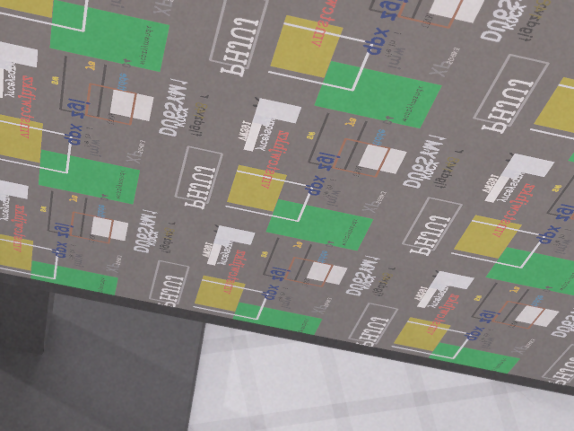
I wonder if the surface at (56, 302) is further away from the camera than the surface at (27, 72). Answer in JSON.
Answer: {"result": true}
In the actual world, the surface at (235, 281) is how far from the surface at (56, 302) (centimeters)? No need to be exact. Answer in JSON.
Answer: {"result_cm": 17}
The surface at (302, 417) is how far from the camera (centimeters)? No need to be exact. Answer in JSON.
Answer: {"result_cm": 76}
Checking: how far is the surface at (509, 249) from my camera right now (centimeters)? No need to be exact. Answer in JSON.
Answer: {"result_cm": 56}
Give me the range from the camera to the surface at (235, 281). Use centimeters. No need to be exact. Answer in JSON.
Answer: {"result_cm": 62}
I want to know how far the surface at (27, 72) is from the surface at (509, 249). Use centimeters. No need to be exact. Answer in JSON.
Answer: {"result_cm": 20}
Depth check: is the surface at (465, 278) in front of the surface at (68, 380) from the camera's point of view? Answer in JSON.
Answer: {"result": true}
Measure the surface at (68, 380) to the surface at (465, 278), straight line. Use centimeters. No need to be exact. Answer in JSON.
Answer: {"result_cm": 24}
